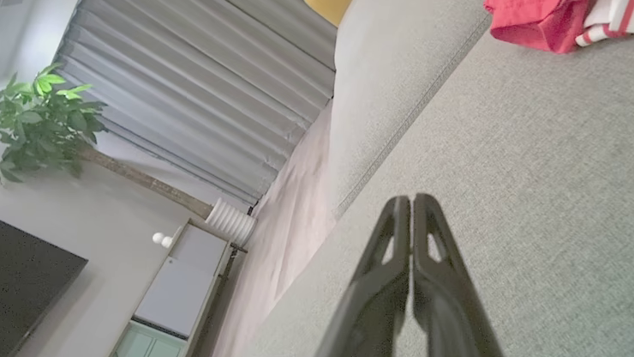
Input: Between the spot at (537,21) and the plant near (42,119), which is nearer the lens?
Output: the spot at (537,21)
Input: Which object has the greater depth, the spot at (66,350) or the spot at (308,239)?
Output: the spot at (66,350)
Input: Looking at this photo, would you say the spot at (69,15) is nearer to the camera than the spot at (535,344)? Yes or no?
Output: no
